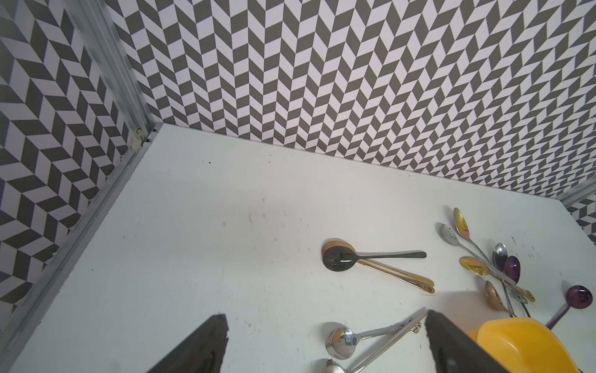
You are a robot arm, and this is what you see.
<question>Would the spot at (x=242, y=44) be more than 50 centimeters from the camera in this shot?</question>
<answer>no</answer>
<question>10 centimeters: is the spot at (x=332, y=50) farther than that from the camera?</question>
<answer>yes</answer>
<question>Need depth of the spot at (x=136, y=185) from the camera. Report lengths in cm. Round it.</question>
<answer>35 centimeters</answer>
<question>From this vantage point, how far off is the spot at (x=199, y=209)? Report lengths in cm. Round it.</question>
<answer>35 centimeters</answer>
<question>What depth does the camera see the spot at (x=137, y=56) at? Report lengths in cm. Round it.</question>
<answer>35 centimeters</answer>
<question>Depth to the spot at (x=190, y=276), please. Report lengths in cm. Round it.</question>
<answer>30 centimeters</answer>
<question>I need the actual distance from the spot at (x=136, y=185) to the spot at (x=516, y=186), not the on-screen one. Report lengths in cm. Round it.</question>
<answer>94 centimeters</answer>
